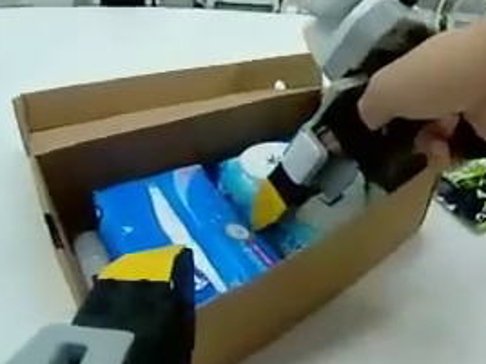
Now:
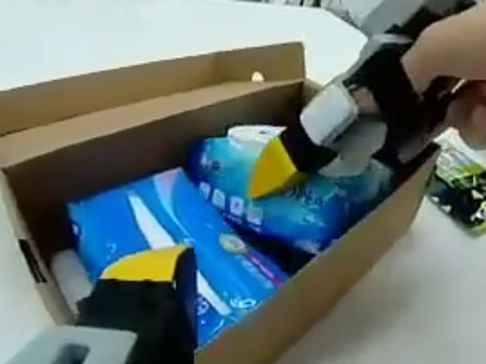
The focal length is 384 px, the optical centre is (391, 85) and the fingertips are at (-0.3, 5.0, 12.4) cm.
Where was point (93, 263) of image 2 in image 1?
[111, 244]
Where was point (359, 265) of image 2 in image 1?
[365, 255]
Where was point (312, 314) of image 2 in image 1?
[318, 299]
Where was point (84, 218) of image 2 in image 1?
[106, 203]
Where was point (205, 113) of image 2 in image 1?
[221, 115]
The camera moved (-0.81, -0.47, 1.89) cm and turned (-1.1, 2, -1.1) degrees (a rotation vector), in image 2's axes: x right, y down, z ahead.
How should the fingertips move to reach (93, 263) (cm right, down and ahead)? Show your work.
Match in image 1: (111, 244)
Lens distortion: too large to triangulate
Depth ≈ 14.7 cm
Right of the camera ≈ -16.6 cm
Down from the camera ≈ 9.9 cm
From the fingertips = (right, down, depth) - fingertips = (-16.6, 9.9, 14.7) - (-0.3, 5.0, 12.4) = (-16.3, 4.9, 2.3) cm
Between the fingers? no
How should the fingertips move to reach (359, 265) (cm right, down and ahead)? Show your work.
Match in image 1: (365, 255)
Lens distortion: too large to triangulate
Depth ≈ 24.5 cm
Right of the camera ≈ -2.2 cm
Down from the camera ≈ 12.5 cm
From the fingertips = (right, down, depth) - fingertips = (-2.2, 12.5, 24.5) - (-0.3, 5.0, 12.4) = (-1.9, 7.5, 12.1) cm
Between the fingers? no
